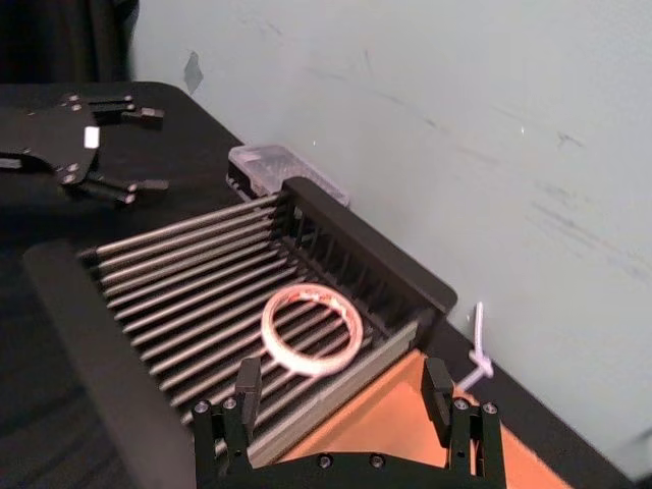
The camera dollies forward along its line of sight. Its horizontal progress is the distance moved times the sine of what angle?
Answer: approx. 53 deg
